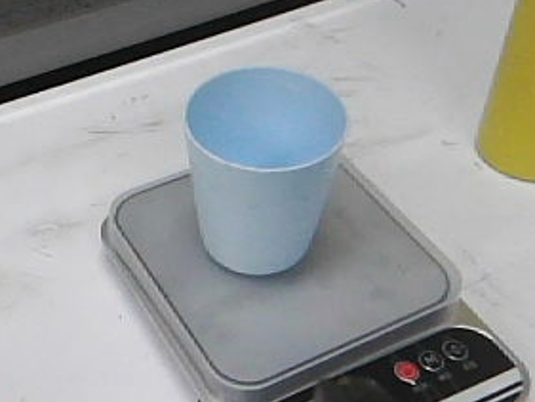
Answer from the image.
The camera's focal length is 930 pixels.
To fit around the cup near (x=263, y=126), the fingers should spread 6.2 centimeters.
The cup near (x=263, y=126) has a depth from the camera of 46.1 centimeters.
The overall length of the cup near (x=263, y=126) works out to 9.9 centimeters.
